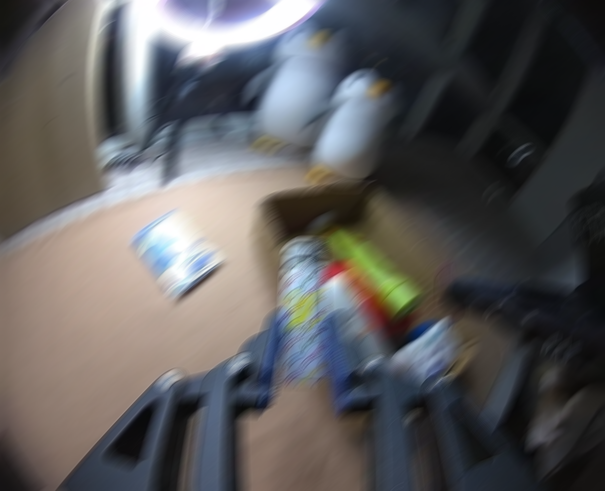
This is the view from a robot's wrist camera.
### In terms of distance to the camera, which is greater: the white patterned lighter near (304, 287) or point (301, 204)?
Point (301, 204)

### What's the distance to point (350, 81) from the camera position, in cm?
28.0 cm

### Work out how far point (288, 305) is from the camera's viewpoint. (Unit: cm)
12.0 cm

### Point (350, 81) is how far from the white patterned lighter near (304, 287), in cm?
33.7 cm

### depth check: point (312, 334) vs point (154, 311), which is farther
Point (154, 311)

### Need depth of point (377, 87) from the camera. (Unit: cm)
26.7 cm

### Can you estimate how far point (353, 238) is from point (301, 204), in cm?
8.1 cm

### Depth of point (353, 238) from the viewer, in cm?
29.7 cm

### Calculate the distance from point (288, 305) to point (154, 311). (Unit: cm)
17.2 cm

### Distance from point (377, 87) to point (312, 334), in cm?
34.8 cm

